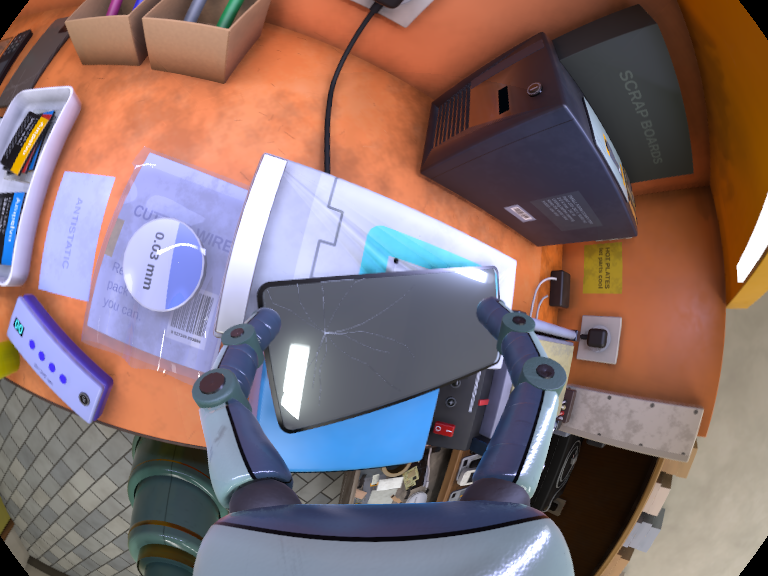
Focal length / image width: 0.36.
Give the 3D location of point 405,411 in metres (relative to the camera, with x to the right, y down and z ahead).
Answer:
(0.017, 0.097, 0.202)

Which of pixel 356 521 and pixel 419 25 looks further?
pixel 419 25

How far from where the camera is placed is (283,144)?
0.225 metres

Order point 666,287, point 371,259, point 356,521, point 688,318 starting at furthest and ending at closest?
point 666,287
point 688,318
point 371,259
point 356,521

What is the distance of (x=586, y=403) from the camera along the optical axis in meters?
0.351

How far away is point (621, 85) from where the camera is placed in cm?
14.0

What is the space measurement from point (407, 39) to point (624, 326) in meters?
0.546

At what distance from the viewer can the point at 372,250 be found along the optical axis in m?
0.136

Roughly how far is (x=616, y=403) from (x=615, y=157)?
36.5 cm

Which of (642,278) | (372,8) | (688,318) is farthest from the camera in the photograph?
(642,278)

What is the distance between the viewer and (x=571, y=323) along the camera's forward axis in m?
0.450

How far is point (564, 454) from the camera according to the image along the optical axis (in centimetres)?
60.6

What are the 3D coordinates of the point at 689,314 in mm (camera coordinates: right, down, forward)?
(493, 43, 243)

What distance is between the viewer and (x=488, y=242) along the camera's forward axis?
1.193 ft

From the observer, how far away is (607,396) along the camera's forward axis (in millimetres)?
322

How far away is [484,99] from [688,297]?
0.447m

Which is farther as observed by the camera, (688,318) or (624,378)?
(624,378)

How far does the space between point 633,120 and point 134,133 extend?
0.502 meters

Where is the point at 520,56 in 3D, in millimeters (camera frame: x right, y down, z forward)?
(132, -223, 176)

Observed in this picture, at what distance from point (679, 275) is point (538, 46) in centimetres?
42.1

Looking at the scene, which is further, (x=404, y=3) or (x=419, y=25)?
(x=419, y=25)

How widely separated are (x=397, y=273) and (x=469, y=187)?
0.218 m

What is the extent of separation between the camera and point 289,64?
221 millimetres
